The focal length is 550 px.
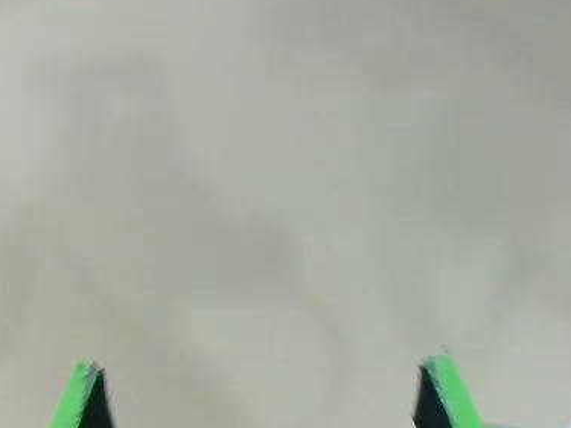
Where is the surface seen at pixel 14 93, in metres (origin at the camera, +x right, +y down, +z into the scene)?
(-0.163, -0.074, 0.301)

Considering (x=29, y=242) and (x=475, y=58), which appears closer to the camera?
(x=29, y=242)

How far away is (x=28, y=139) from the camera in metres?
0.299

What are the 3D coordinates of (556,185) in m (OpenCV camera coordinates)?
(0.171, -0.019, 0.320)

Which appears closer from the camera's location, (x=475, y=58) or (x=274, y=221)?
(x=274, y=221)

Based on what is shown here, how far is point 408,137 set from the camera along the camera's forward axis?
0.315m

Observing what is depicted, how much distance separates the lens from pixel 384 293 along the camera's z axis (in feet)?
0.996

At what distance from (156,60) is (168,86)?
0.060 ft

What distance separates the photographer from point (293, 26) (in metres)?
0.318

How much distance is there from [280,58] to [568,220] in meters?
0.204

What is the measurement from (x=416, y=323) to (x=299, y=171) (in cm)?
10.9

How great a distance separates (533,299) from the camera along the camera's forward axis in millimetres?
310

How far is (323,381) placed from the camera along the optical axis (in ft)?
0.970

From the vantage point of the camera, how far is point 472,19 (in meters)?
0.328

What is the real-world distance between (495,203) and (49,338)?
27.1 centimetres

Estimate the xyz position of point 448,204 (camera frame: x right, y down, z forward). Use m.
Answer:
(0.095, -0.006, 0.312)

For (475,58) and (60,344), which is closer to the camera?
(60,344)

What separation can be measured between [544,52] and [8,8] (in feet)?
1.150

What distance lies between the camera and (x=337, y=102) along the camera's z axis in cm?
31.4

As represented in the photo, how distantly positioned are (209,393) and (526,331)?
7.50 inches

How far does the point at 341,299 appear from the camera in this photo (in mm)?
301
